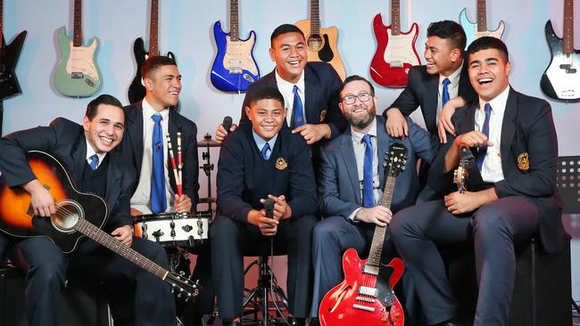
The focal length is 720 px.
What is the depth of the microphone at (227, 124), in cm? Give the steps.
Edges: (231, 116), (227, 133)
Real size across the line of sight ≈ 10.2 cm
Size in pixels = sqrt((231 - 227)^2 + (133 - 116)^2) = 17 px
Distance from the camera = focal length * real size / size in pixels = 720 * 10.2 / 17 = 432.0 cm
